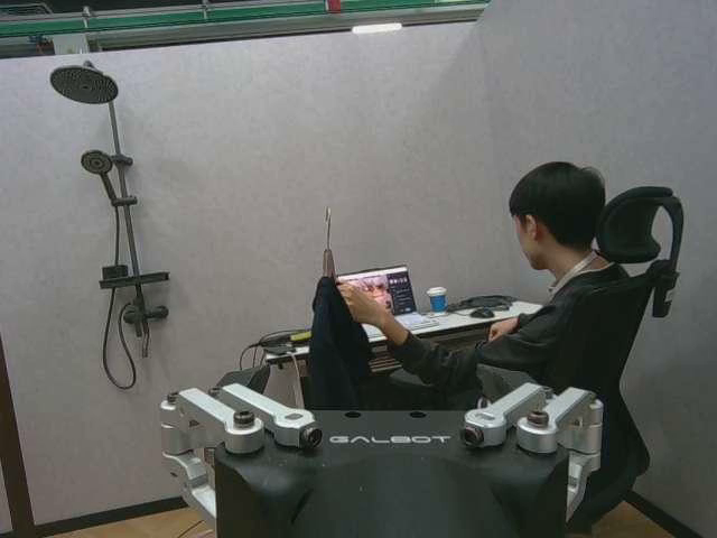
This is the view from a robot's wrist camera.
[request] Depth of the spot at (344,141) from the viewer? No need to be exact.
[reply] 7 ft.
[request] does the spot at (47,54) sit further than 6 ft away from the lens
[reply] Yep.
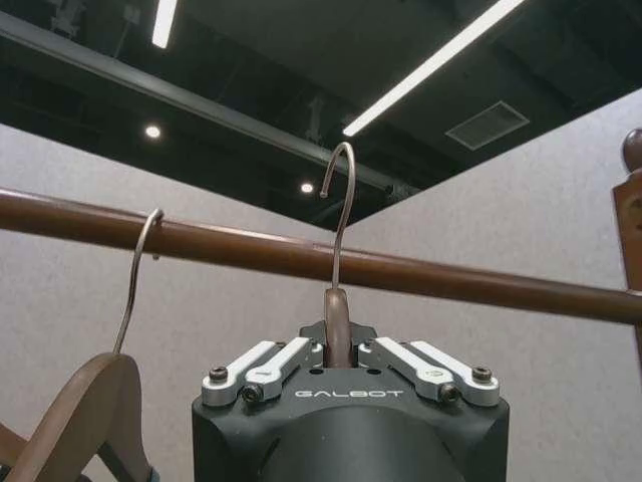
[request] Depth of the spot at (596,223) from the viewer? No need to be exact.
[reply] 4 ft.
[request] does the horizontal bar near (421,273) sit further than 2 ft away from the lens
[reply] Nope.
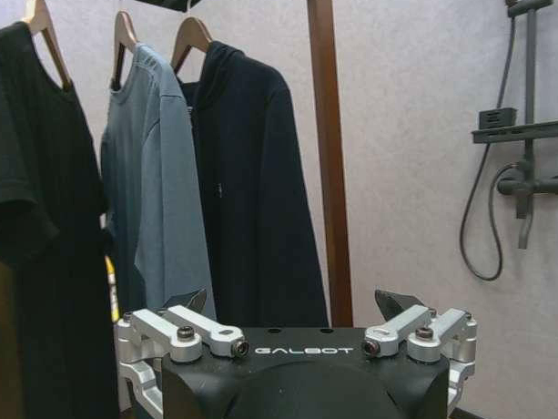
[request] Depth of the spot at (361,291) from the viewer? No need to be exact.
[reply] 5 ft.
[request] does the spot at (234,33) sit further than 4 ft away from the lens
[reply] Yep.
